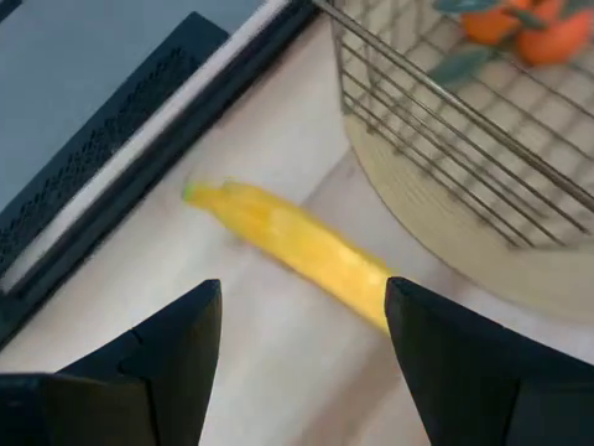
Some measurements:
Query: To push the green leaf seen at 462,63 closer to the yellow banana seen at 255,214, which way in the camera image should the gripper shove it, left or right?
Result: Left
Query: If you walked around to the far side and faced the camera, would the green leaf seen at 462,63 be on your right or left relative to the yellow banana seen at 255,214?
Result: Left
